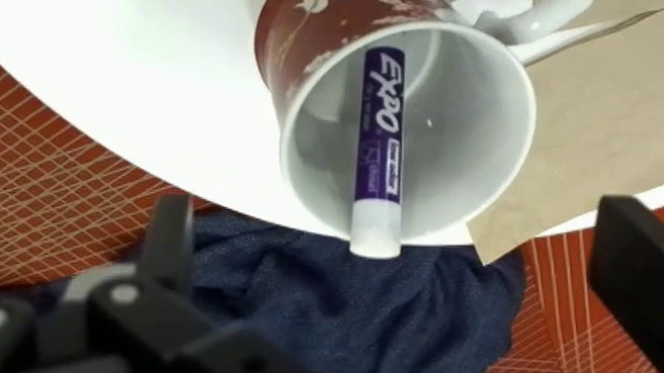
1. Determine whether the spot at (477,54) is located at a distance greater than 10 cm from the camera.
yes
2. what is distance of the cup at (340,5) to the camera
Use cm. Round it.
27
3. Tell me the distance between the camera and the spot at (234,124). Use cm. Round it.
35
